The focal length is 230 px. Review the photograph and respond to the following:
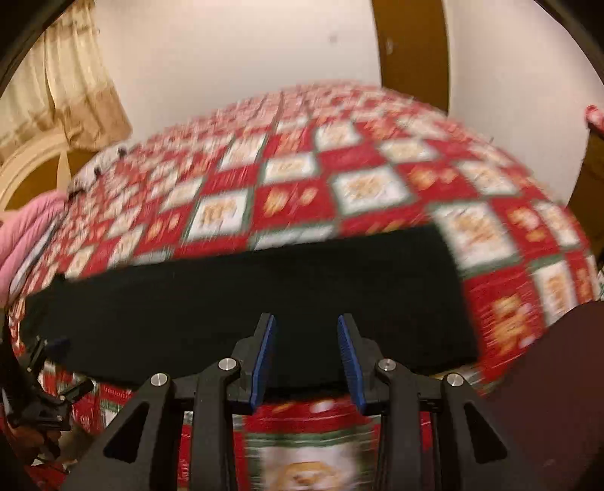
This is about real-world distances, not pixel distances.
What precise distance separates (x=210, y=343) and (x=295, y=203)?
17.7 centimetres

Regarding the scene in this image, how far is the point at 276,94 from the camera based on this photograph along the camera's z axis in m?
1.082

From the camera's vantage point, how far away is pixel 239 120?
0.691 meters

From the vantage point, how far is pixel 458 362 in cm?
12.7

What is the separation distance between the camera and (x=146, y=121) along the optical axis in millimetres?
1636

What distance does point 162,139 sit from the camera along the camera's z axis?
0.929 m

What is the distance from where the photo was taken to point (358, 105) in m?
0.563

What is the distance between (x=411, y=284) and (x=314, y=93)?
99.2 cm

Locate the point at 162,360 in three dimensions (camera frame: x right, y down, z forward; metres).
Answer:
(-0.127, 0.090, 0.164)

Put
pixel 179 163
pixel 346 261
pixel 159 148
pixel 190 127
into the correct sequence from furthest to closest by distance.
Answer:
pixel 190 127, pixel 159 148, pixel 179 163, pixel 346 261

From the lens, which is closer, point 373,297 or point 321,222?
point 373,297

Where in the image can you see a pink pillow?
(26, 234)

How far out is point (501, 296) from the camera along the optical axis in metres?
0.147

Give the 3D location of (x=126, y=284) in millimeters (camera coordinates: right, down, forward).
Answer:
(-223, 31, 228)

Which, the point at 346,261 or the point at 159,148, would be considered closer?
the point at 346,261

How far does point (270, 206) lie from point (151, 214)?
0.241 m

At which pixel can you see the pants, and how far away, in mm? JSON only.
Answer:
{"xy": [264, 295], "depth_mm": 193}

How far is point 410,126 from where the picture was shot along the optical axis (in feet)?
1.291

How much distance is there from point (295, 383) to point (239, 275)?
11.1 cm
